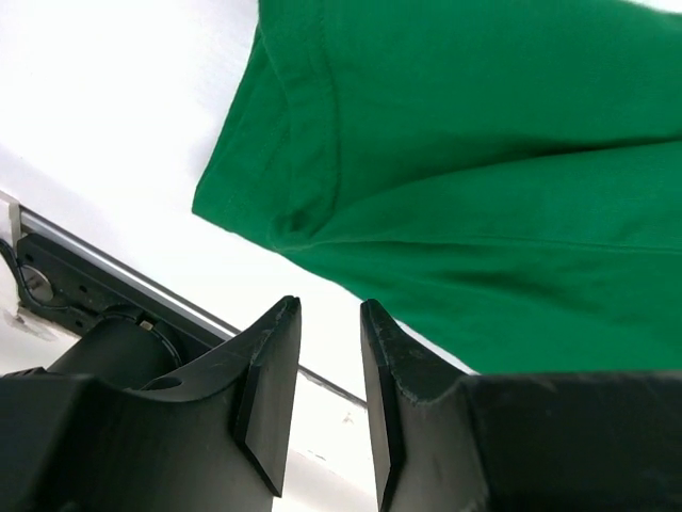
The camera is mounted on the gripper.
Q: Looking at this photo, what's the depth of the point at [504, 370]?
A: 0.219m
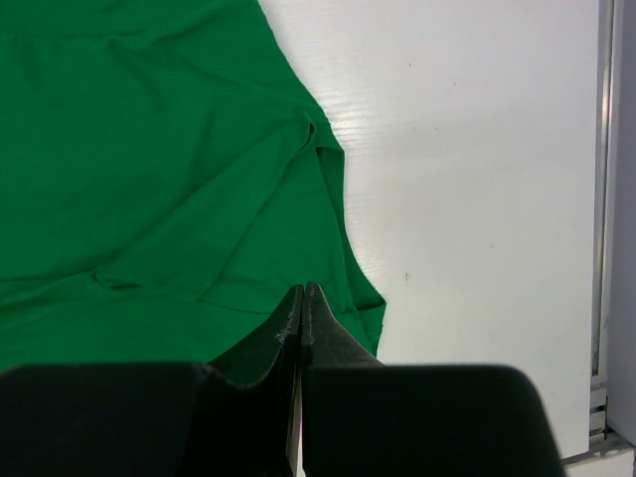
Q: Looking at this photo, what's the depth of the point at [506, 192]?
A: 0.346m
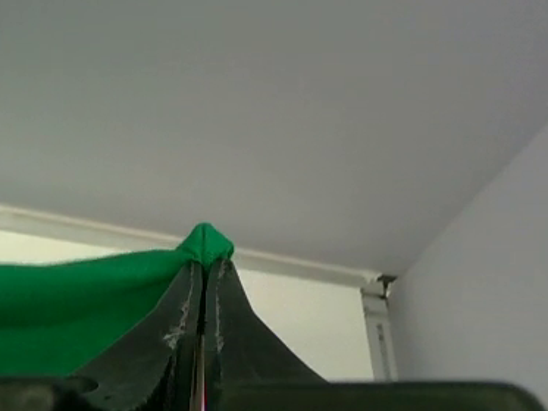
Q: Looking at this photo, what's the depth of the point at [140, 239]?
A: 0.731m
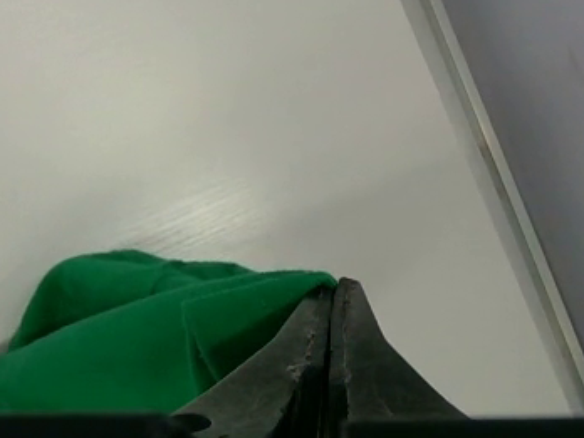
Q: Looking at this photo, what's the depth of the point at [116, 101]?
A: 0.426m
